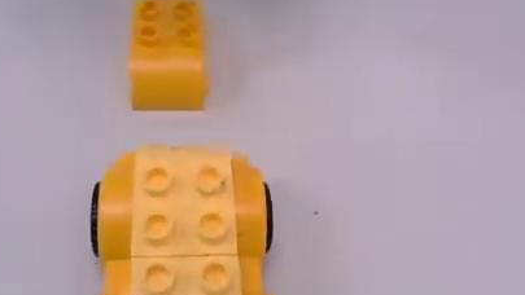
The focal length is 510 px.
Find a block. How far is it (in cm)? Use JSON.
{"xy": [167, 56], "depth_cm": 21.2}
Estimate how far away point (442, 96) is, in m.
0.244
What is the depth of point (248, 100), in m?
0.231
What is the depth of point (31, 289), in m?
0.175
